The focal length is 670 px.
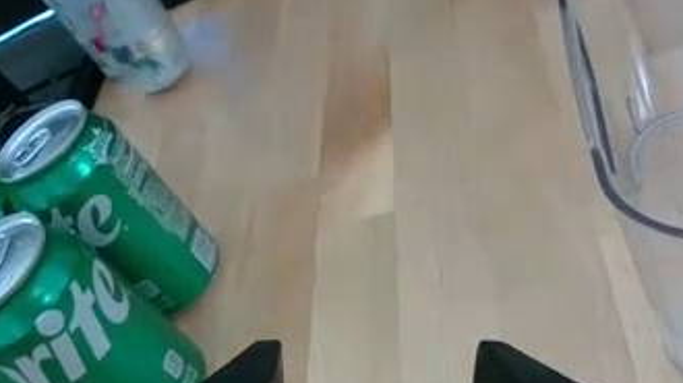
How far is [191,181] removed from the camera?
464 mm

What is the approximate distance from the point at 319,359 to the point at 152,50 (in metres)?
0.34

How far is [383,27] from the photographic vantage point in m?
0.49

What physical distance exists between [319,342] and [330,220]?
0.08 meters

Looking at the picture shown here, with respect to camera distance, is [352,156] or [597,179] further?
[352,156]

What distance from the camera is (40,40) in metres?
3.50

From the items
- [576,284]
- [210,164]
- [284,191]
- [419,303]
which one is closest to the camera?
[576,284]

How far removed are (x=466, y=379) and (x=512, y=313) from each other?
0.117ft

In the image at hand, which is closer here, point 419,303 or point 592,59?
point 419,303

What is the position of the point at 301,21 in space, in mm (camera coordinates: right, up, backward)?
(-33, 134, -549)

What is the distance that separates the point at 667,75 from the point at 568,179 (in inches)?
2.98

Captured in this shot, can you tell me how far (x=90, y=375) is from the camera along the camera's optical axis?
275 mm

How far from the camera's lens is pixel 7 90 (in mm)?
2271

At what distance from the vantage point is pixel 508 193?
1.107ft

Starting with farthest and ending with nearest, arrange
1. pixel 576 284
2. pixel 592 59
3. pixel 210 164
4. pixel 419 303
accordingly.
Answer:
pixel 210 164, pixel 592 59, pixel 419 303, pixel 576 284

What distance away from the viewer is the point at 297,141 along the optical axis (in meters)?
0.44

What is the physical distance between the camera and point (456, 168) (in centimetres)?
36.3

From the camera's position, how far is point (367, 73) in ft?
1.50

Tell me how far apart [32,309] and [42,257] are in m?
0.02

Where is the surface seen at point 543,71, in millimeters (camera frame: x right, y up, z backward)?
(111, 66, -387)

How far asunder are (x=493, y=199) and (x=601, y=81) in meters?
0.09

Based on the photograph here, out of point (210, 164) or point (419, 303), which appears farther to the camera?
point (210, 164)

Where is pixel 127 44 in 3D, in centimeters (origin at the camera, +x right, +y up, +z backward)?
(-17.4, 11.8, -54.5)
